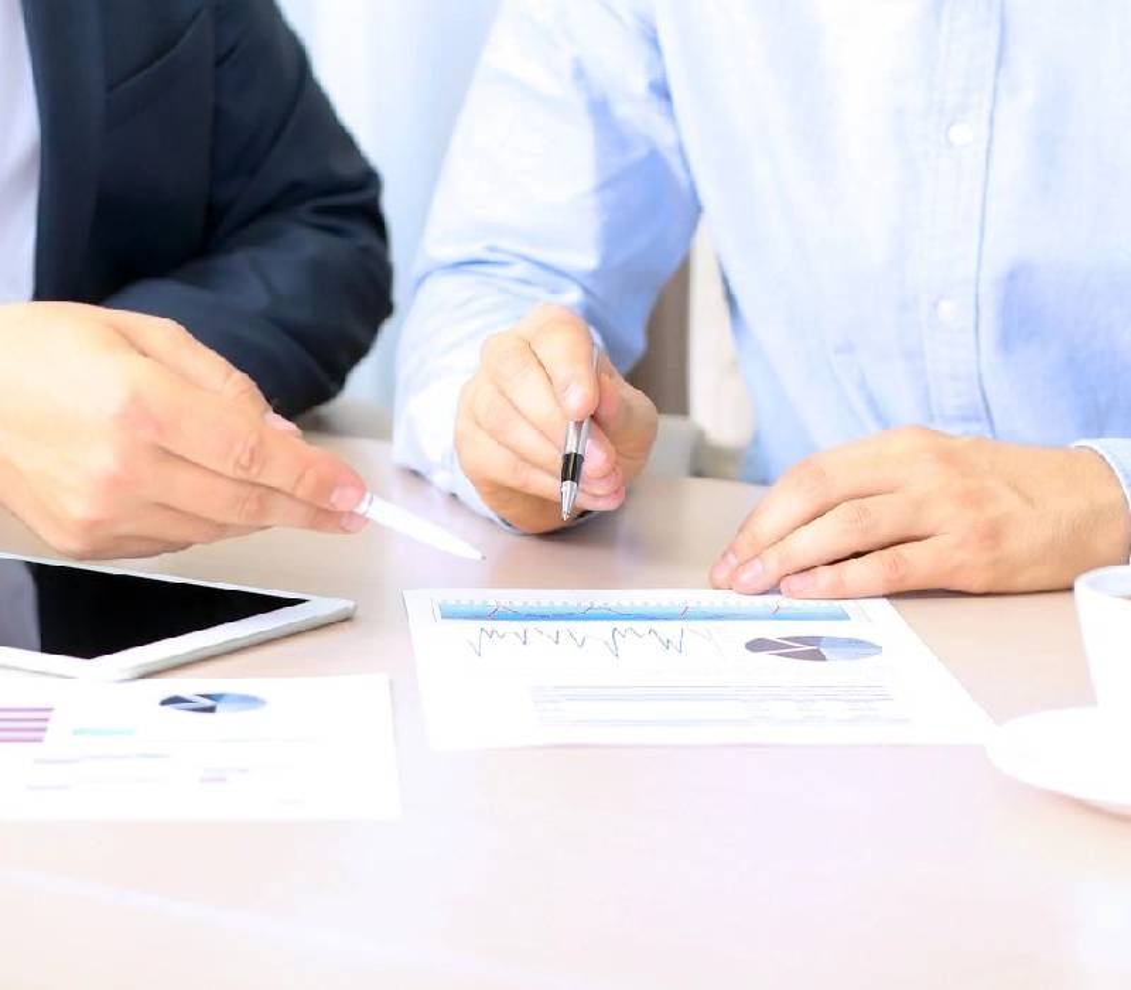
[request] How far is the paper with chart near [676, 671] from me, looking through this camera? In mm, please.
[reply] 938 mm
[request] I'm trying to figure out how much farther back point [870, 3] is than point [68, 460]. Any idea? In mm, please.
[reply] 322 mm
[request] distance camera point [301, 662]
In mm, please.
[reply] 941 mm
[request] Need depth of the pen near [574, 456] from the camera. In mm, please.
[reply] 1092 mm
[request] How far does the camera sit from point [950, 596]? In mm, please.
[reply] 1066 mm
